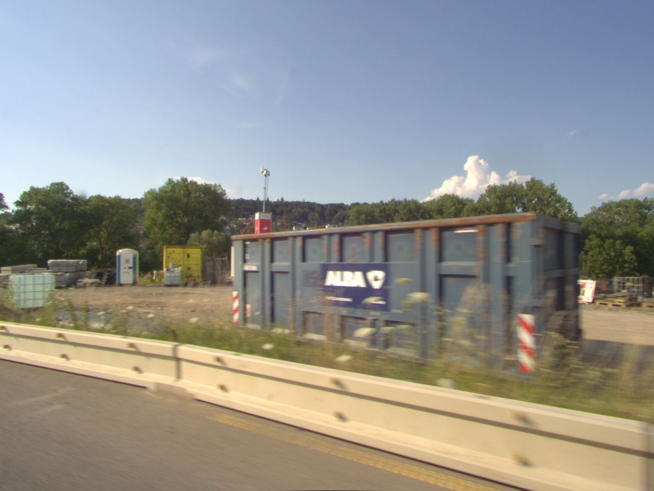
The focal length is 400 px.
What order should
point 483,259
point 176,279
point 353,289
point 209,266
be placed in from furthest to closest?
point 209,266 > point 176,279 > point 353,289 > point 483,259

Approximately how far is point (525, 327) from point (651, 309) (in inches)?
604

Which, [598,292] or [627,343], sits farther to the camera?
[598,292]

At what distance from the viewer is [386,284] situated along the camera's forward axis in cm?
650

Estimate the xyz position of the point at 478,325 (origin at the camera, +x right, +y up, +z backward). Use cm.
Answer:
(209, -106, -551)

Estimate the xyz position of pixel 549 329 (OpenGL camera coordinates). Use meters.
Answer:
(2.79, -1.01, -4.99)

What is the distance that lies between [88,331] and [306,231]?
155 inches

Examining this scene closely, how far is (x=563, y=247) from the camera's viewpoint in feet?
19.1

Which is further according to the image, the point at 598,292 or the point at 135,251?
the point at 135,251

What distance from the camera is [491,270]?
539 centimetres

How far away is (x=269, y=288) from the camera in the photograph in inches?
333

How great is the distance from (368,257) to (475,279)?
184cm

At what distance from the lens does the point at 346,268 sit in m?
7.05

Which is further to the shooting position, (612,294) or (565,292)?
(612,294)

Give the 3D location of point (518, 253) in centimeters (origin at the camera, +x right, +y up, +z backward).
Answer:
(246, -10, -515)

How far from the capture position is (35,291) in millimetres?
12810

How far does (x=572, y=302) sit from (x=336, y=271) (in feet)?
12.6

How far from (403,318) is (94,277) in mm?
25769

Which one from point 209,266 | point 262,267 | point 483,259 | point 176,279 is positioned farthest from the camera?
point 209,266

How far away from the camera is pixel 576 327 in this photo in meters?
6.48

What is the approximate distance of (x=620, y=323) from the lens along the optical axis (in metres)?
12.1

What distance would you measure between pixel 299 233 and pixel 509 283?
3975 millimetres

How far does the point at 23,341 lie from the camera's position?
5637 millimetres
